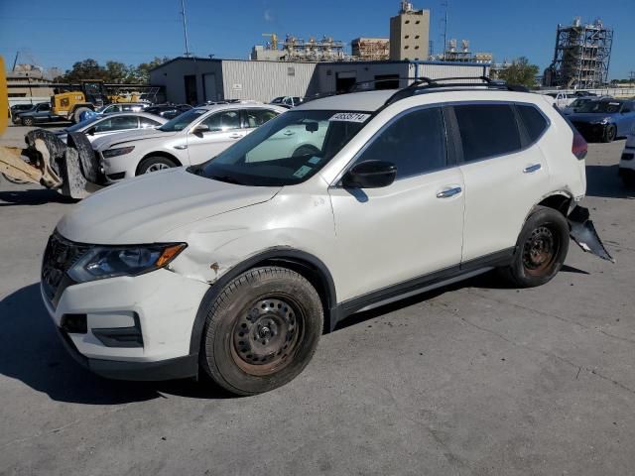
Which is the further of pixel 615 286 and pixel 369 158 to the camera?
pixel 615 286

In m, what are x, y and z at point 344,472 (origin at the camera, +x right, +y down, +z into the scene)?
(0.13, 1.16, 2.41)

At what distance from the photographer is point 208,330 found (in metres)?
2.73

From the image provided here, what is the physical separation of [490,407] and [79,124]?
607 inches

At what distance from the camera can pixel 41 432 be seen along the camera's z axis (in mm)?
2734

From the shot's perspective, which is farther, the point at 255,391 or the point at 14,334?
the point at 14,334

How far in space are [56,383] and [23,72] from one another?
7802 cm

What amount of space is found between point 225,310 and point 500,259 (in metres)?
2.55

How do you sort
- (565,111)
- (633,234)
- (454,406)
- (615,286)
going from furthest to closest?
1. (565,111)
2. (633,234)
3. (615,286)
4. (454,406)

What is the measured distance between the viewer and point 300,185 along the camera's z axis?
3084 mm

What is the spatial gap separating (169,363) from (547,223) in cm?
351

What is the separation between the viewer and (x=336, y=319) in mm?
3299

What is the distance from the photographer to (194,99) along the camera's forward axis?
155ft

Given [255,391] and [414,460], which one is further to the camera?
[255,391]

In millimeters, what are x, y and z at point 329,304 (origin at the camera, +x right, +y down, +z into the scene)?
(82, 442, 3229)

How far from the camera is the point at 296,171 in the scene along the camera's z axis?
3.32 m

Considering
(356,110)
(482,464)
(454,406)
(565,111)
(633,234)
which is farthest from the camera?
(565,111)

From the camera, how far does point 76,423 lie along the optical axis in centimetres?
281

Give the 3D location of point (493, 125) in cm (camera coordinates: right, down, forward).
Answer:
(147, -94, 408)

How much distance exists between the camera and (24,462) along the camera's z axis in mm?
2510

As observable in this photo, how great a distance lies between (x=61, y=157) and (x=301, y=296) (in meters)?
7.56

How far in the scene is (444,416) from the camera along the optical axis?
2.83 m

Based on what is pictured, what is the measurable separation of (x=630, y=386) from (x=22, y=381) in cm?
394
